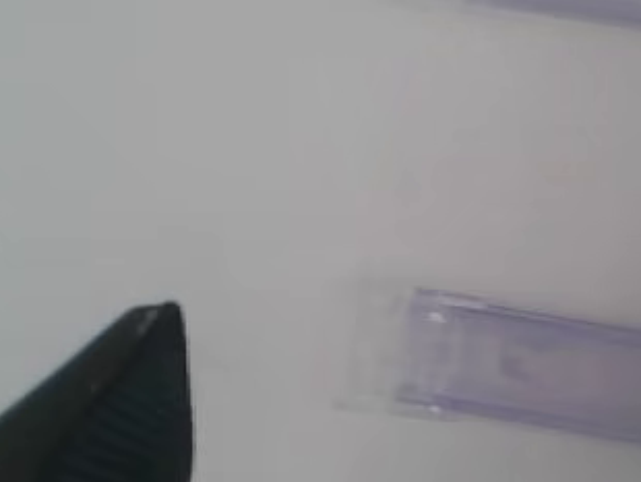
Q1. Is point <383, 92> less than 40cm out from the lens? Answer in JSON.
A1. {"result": true}

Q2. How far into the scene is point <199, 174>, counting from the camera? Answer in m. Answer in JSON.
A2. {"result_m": 0.273}

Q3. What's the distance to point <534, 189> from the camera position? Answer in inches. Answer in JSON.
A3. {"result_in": 10.1}

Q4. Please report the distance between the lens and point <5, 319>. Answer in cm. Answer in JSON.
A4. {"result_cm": 30.4}

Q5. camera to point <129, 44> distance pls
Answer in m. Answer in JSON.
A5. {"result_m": 0.261}

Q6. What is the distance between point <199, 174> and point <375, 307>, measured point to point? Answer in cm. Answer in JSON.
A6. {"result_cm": 5.9}

